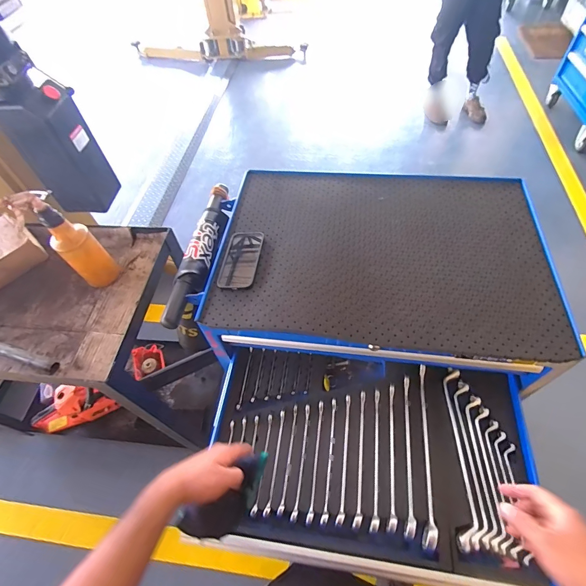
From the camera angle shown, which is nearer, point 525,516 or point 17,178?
point 525,516

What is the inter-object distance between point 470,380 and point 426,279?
9.84 inches

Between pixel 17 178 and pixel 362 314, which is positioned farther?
pixel 17 178

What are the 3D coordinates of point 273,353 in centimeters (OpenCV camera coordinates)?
(-4.5, 13.9, 79.4)

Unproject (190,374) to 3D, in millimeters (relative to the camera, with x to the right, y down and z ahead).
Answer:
(-457, 362, 1563)

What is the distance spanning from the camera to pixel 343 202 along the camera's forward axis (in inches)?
32.25

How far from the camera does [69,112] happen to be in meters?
1.107

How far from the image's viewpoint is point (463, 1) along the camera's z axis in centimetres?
211.9

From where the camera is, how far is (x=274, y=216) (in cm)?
81.2

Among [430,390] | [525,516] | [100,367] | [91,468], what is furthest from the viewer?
[91,468]

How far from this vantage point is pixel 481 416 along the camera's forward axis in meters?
0.685

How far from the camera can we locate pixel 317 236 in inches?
29.72

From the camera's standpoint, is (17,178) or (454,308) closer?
(454,308)

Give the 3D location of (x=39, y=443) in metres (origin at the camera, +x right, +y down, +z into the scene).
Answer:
(-1.101, 0.653, 1.520)

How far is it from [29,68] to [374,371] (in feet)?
4.269

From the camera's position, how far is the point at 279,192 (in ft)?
2.823

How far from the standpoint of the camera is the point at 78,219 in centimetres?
141.4

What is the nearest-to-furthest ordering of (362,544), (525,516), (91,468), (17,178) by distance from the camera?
(525,516) < (362,544) < (17,178) < (91,468)

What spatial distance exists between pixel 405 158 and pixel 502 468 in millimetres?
2274

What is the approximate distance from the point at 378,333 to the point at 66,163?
3.975 feet

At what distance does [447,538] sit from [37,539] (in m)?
1.645

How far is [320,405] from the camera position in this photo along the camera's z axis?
709mm

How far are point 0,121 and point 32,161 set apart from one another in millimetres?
159
